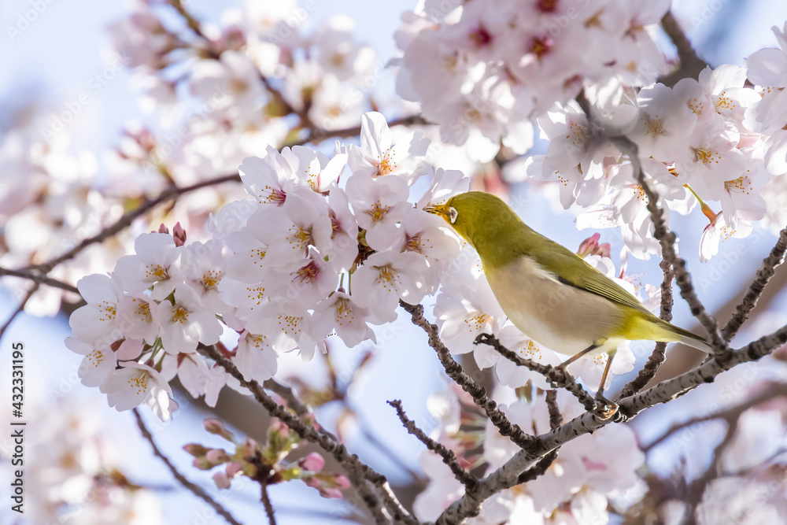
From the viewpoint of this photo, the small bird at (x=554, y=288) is 32 centimetres away.
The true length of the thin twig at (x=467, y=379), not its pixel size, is 6 centimetres.
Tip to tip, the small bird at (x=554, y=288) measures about 11 centimetres.
